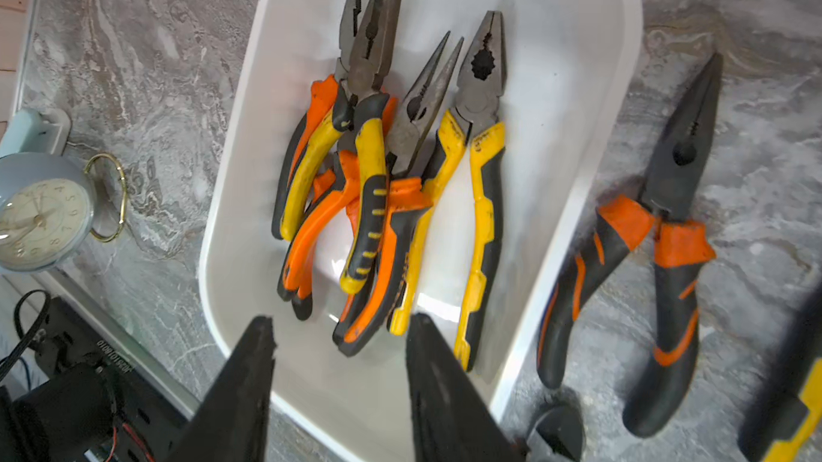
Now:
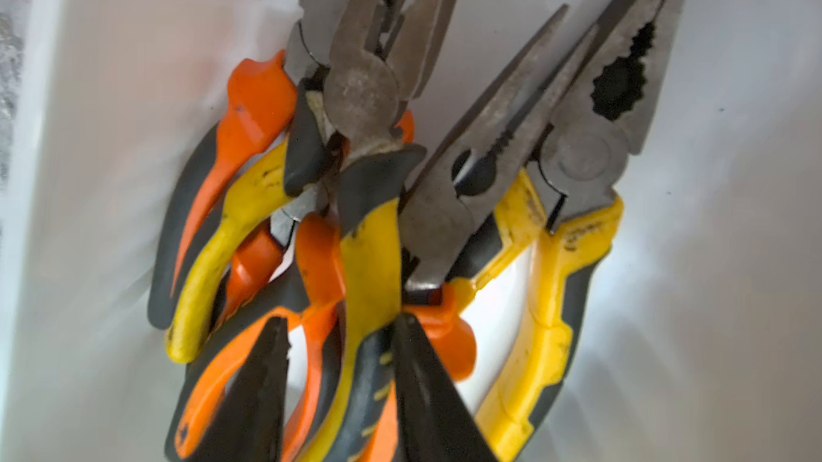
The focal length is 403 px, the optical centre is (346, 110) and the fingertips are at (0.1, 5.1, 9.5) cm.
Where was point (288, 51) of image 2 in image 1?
[336, 71]
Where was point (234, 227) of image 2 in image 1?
[313, 150]
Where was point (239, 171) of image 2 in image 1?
[315, 128]
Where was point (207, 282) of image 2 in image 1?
[301, 186]
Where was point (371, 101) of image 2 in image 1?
[364, 77]
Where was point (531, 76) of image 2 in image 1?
[440, 63]
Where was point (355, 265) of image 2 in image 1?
[361, 148]
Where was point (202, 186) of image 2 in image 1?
[299, 141]
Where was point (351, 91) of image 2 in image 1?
[357, 75]
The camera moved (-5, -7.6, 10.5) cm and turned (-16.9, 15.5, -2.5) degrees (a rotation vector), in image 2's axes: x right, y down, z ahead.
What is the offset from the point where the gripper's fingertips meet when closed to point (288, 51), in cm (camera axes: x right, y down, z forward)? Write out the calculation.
In image 1: (336, 71)
Lens distortion: small
Without the rotation = (336, 71) rotated by (16.9, -15.5, 2.5) degrees = (222, -65)
Parallax in y = -65 - 51 = -116 px
Pixels from centre = -65 - 110 = -175 px
Depth = (focal length × move down - pixels from centre × move ahead) / parallax = (403 × (-7.6) - (-175) × 10.5) / (-116) = (-3062.8 - (-1837.5)) / (-116) = -1225.3 / (-116) = 10.6 cm
Right of the camera = (x - centre x) × depth / focal length = (288 - 346) × 10.6 / 403 = -1.5 cm
Down from the camera = (y - centre y) × depth / focal length = (51 - 110) × 10.6 / 403 = -1.6 cm
Offset = (right, down, depth) - fingertips = (-1.5, -1.6, 10.6) - (0.1, 5.1, 9.5) = (-1.6, -6.7, 1.1) cm
Between the fingers? no
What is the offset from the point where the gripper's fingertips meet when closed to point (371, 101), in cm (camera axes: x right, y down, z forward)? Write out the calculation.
In image 1: (364, 77)
Lens distortion: small
Without the rotation = (364, 77) rotated by (16.9, -15.5, 2.5) degrees = (254, -54)
Parallax in y = -54 - 101 = -155 px
Pixels from centre = -54 - 110 = -164 px
Depth = (focal length × move down - pixels from centre × move ahead) / parallax = (403 × (-7.6) - (-164) × 10.5) / (-155) = (-3062.8 - (-1722)) / (-155) = -1340.8 / (-155) = 8.7 cm
Right of the camera = (x - centre x) × depth / focal length = (371 - 346) × 8.7 / 403 = 0.5 cm
Down from the camera = (y - centre y) × depth / focal length = (101 - 110) × 8.7 / 403 = -0.2 cm
Offset = (right, down, depth) - fingertips = (0.5, -0.2, 8.7) - (0.1, 5.1, 9.5) = (0.4, -5.3, -0.8) cm
Between the fingers? no
